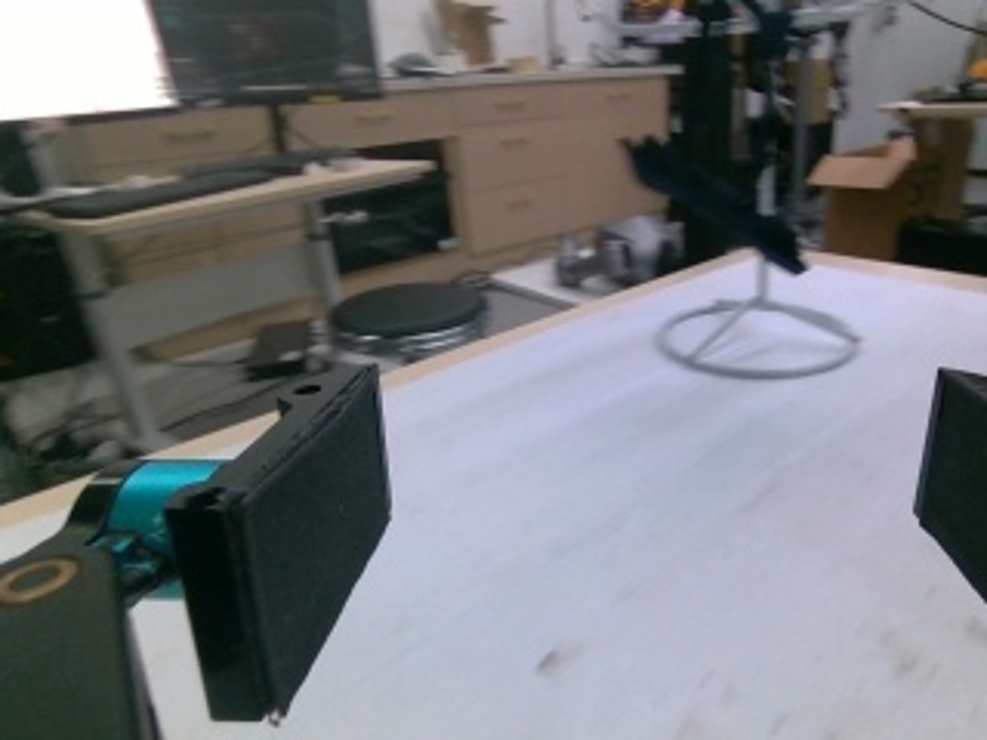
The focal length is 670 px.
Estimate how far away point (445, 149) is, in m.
2.737
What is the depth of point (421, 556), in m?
0.278
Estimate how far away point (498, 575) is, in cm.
26.5
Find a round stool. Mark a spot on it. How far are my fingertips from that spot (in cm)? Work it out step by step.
Where the fingertips would meet: pixel (643, 414), depth ~ 11.4 cm
Round stool: pixel (405, 322), depth ~ 122.6 cm
Forward = object depth - fingertip depth = 122.6 - 11.4 = 111.2 cm
Right of the fingertips ~ -34.0 cm
Down from the fingertips ~ -9.5 cm
Straight-line distance = sqrt(forward**2 + right**2 + down**2) = sqrt(111.2**2 + (-34.0)**2 + (-9.5)**2) = 116.7 cm
